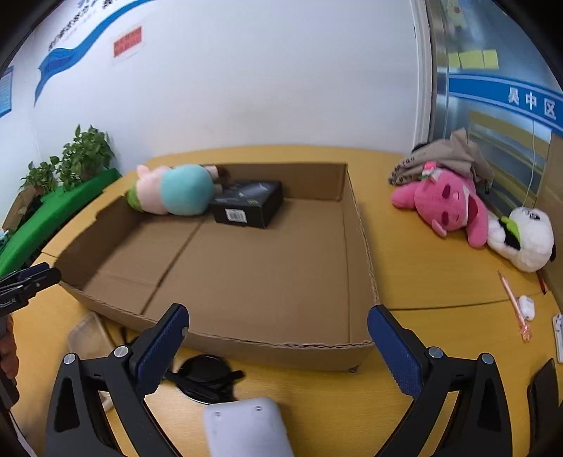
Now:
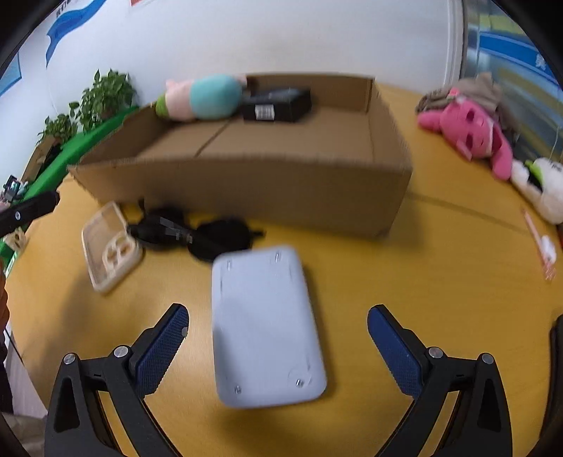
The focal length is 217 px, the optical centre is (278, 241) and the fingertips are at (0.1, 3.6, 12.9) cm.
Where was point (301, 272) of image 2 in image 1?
[281, 424]
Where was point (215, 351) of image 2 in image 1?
out of view
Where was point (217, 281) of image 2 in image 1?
[210, 428]
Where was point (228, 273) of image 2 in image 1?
[218, 423]
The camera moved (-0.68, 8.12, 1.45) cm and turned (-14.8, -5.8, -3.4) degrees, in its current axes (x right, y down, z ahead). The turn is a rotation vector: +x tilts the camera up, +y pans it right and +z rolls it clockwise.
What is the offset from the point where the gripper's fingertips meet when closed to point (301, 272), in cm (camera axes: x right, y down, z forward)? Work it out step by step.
In image 1: (281, 424)
Lens distortion: too large to triangulate
Depth ≈ 14.1 cm
Right of the camera = (x - centre x) × depth / focal length = (301 - 278) × 14.1 / 217 = 1.5 cm
Down from the camera = (y - centre y) × depth / focal length = (272 - 241) × 14.1 / 217 = 2.0 cm
Offset = (right, down, depth) - fingertips = (1.5, 2.0, 14.1) - (0.1, 3.6, 12.9) = (1.4, -1.6, 1.2) cm
Would the fingertips close on that exact spot? no
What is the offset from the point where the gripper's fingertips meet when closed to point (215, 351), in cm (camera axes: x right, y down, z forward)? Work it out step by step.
In image 1: out of view, so can't triangulate
Depth ≈ 10.9 cm
Right of the camera ≈ -3.6 cm
Down from the camera ≈ 6.4 cm
Offset = (right, down, depth) - fingertips = (-3.6, 6.4, 10.9) - (0.1, 3.6, 12.9) = (-3.7, 2.8, -2.0) cm
Would the fingertips close on that exact spot? no
